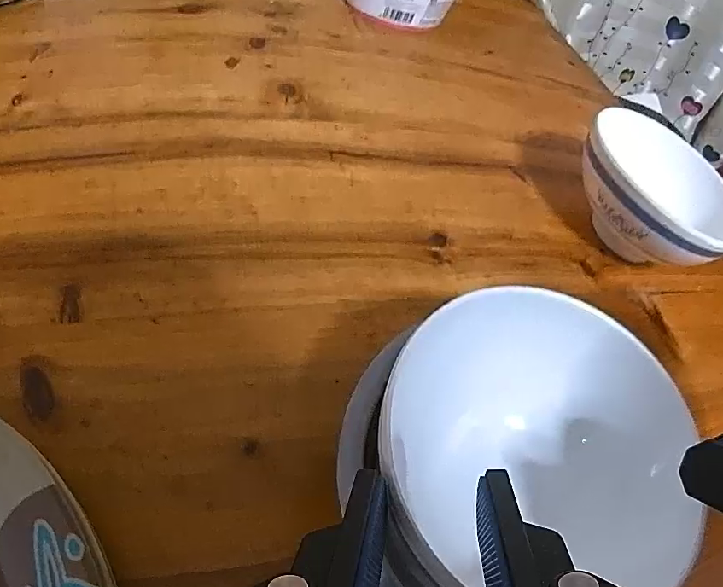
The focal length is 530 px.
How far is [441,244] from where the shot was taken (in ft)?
0.848

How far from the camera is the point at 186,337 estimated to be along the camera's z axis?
0.645 feet

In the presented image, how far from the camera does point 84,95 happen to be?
269 mm

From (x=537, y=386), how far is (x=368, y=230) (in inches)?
4.65

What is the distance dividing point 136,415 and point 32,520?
0.201ft

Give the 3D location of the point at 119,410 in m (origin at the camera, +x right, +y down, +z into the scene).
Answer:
(-0.089, 0.040, 0.173)

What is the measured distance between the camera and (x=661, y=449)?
0.149 meters

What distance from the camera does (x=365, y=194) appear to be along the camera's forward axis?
0.875 feet

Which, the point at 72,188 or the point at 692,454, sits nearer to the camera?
the point at 692,454

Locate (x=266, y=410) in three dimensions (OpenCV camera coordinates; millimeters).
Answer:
(-35, 42, 187)

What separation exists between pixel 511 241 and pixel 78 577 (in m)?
0.248

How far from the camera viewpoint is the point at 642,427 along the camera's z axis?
156mm

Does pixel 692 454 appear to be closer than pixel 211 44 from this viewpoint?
Yes

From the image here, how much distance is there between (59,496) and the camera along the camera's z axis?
121 mm

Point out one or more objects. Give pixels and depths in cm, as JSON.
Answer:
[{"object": "white bowl", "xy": [543, 447], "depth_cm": 16.5}, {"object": "round wooden table", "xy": [176, 165], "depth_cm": 24.9}]

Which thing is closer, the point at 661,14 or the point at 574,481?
the point at 574,481

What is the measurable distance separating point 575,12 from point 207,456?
757 millimetres

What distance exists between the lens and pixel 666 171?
0.965 ft
